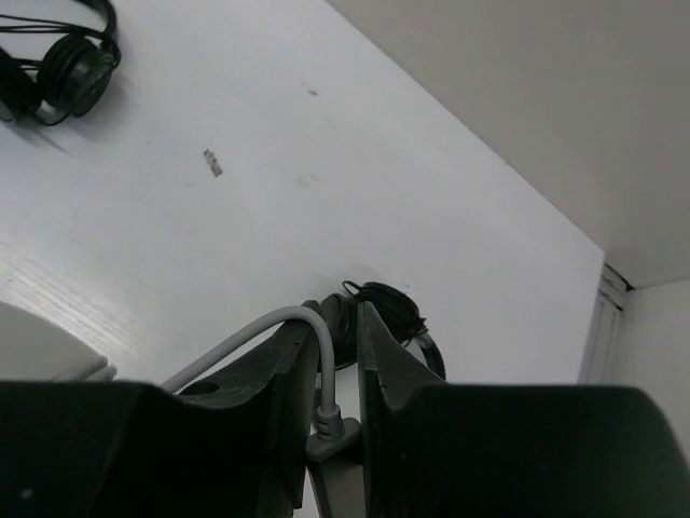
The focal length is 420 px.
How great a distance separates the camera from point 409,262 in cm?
51.9

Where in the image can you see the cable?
(243, 332)

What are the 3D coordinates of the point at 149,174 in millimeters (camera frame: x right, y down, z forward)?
(-201, -80, 412)

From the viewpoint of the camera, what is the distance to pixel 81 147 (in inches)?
15.43

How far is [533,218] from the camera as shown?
0.646 meters

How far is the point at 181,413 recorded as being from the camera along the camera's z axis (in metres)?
0.040

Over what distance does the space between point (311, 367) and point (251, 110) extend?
0.431 metres

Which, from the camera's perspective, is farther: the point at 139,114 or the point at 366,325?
the point at 139,114

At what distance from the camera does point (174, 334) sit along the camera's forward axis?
382mm

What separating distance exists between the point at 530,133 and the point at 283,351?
0.596 meters

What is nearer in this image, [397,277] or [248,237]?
[248,237]

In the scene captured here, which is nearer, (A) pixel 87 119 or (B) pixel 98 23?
(A) pixel 87 119

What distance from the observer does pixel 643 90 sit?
479 mm

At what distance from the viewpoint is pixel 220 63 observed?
48.3 centimetres

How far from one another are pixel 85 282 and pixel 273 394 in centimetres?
36.3

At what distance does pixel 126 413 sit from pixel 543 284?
653 millimetres

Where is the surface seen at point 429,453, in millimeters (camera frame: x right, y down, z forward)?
(6, 14, 31)

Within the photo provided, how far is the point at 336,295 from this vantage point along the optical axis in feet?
1.359
